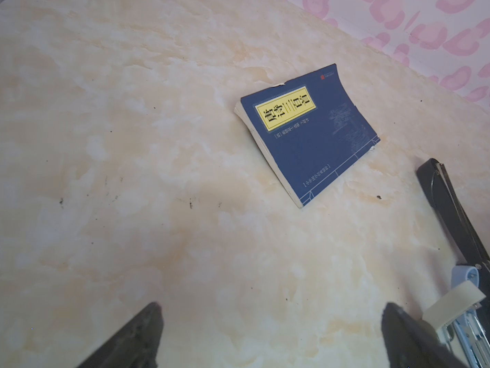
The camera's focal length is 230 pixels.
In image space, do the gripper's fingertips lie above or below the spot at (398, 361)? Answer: Above.
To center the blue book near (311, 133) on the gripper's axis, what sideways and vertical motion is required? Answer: Right 0.056 m; up 0.011 m.
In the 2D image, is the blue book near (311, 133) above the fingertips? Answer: Yes.
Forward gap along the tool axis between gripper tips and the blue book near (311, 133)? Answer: ~0.223 m.
